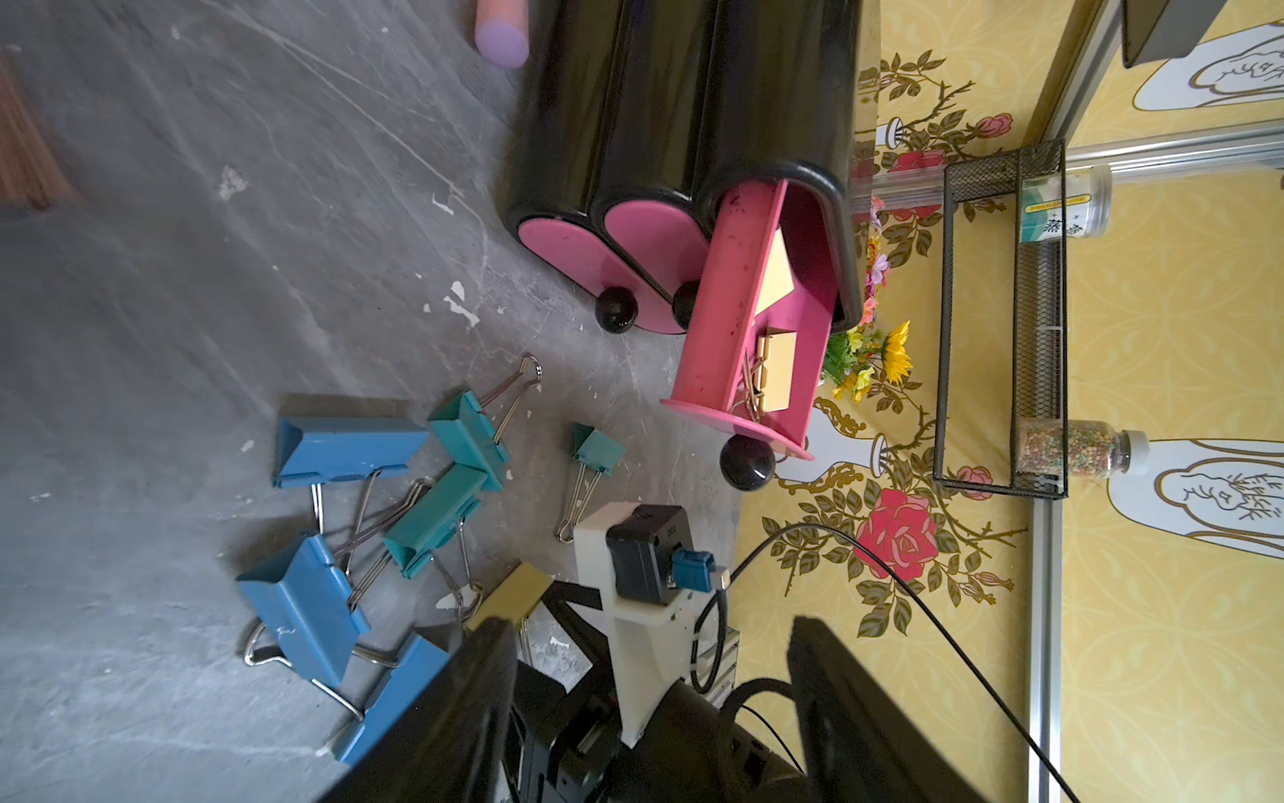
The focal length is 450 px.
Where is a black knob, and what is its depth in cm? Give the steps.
Location: (746, 458)
Opposite edges: (719, 457), (774, 471)
Size in pixels = √((774 - 719)² + (471 - 457)²) = 57 px
Physical size ≈ 2.9 cm
Distance from the camera = focal length · physical size / size in pixels = 450 · 2.9 / 57 = 22.9 cm
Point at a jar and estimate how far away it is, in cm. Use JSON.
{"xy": [1107, 450], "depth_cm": 50.0}
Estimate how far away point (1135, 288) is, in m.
0.619
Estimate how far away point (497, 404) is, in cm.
26.6
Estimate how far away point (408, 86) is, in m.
0.208
